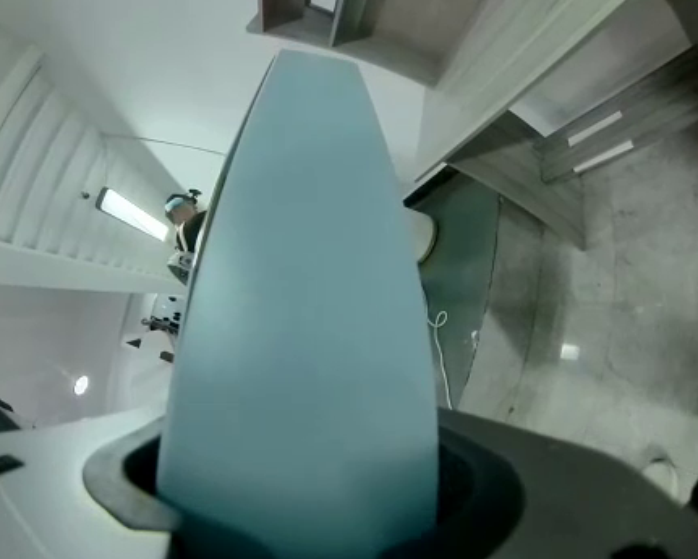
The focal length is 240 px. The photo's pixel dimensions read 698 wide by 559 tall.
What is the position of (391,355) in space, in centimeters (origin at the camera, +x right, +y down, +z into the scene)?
(1.4, 2.5, 7.9)

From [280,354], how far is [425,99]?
0.974 m

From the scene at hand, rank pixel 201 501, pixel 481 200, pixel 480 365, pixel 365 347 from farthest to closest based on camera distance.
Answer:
1. pixel 481 200
2. pixel 480 365
3. pixel 365 347
4. pixel 201 501

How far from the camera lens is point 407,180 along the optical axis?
1479 mm

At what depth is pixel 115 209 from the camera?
1.418 meters

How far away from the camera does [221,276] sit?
0.236 feet

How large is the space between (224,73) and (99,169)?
5.670 ft

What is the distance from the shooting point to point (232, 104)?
1.038 m

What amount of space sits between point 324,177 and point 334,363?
77mm

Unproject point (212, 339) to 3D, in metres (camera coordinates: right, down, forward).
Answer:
(-0.039, 0.018, 0.063)

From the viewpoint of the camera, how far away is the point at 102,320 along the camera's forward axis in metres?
3.860

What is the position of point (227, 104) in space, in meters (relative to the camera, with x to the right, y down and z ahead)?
(-0.604, -0.949, 1.035)

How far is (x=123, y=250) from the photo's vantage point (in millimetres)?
2029

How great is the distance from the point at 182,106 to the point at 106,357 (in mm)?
6591

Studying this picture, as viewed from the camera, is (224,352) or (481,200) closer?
(224,352)

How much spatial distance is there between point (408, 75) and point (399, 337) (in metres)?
0.862

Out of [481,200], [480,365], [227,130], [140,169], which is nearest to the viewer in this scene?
[480,365]

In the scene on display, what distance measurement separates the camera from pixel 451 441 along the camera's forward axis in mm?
70

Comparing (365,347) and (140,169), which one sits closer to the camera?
(365,347)

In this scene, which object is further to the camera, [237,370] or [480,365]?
[480,365]

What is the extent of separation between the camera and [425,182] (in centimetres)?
145.0

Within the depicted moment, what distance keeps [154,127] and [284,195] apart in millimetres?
2044

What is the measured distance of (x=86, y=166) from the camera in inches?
48.11
